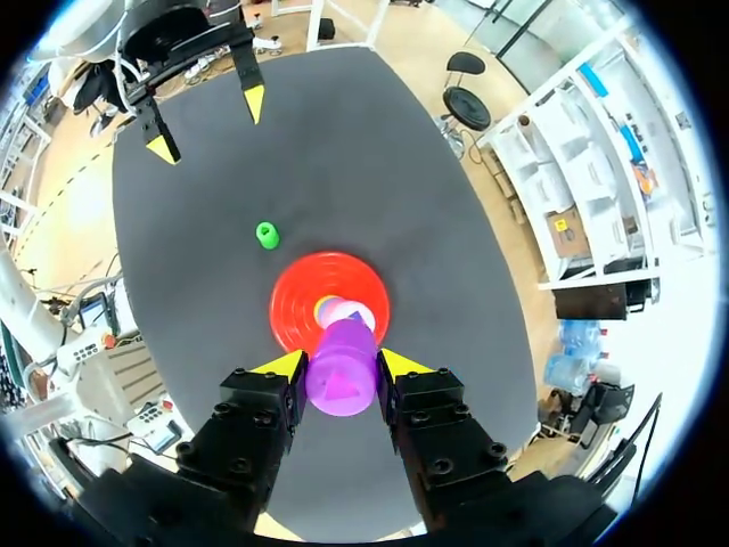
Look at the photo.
Pixel <383, 443> has a depth from the camera of 32.9 cm.
Measured from the camera, pixel <439, 414> is 6.7 cm away.
From the lens, pixel <157, 220> is about 30.8 cm away.
The z-distance from the camera to pixel <512, 254> is 128.3 cm.
From pixel <300, 76> to pixel <383, 443> it is 73.5 cm.
The z-distance from the camera to pixel <300, 76> is 39.2 cm.
